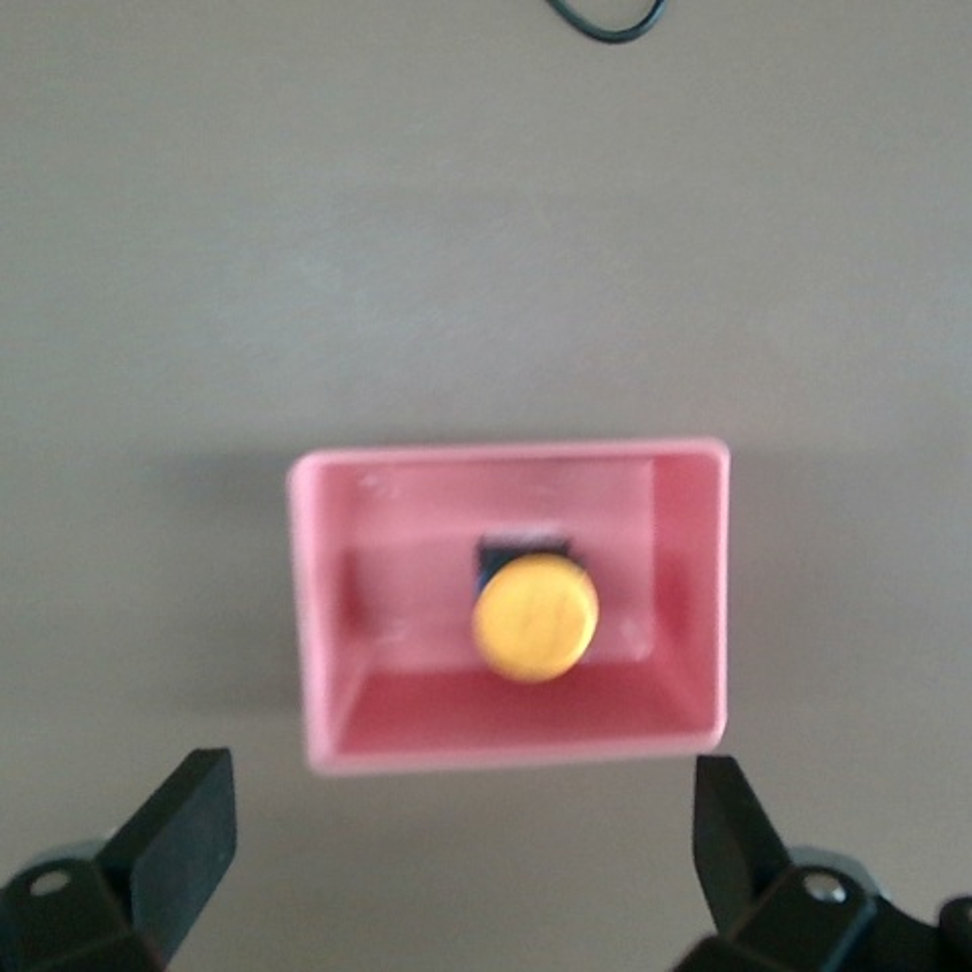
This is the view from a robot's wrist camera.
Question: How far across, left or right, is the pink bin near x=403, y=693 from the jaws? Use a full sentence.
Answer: The lateral move that lines the hand up with the pink bin near x=403, y=693 is 36 mm left.

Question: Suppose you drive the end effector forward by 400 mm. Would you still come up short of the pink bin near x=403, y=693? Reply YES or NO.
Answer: NO

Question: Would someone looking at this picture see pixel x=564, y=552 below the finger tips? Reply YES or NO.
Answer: NO.

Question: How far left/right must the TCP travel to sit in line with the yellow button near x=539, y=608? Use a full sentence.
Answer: To be in line with the yellow button near x=539, y=608, the fingertips should slide 17 mm right.

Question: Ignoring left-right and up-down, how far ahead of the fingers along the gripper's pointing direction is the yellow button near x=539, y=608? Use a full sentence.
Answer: The remaining forward travel before the fingers are even with the yellow button near x=539, y=608 is 95 mm.

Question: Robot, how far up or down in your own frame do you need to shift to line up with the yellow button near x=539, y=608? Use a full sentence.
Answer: The gripper's vertical error to the yellow button near x=539, y=608, expressed in its own frame, is 10 mm up.

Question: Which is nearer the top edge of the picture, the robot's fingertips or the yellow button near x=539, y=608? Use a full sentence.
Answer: The yellow button near x=539, y=608 is closer to the top edge than the robot's fingertips.

